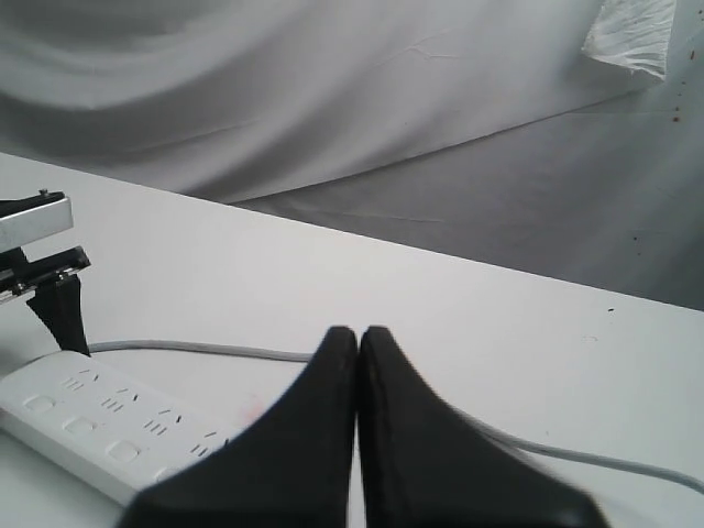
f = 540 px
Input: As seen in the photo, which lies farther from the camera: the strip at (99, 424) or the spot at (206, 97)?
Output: the spot at (206, 97)
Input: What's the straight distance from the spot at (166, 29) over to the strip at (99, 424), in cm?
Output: approximately 116.1 cm
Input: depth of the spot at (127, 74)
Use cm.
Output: approximately 136.8 cm
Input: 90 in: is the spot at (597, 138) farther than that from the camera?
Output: no
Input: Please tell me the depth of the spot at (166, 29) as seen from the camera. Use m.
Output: approximately 1.302 m
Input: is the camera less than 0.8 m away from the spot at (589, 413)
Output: yes
